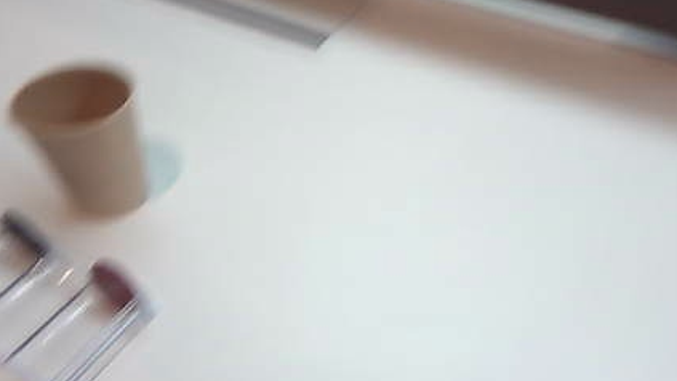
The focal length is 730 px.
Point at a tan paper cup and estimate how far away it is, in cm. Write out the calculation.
Pixel: (77, 111)
Endpoints: (66, 68), (89, 210)
Apparent size = √((89 − 66)² + (210 − 68)²) = 144 px
True size ≈ 9.7 cm
Depth = focal length × true size / apparent size = 730 × 9.7 / 144 = 49.2 cm
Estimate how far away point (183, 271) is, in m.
0.478
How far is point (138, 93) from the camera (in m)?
0.616
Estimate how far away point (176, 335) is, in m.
0.441
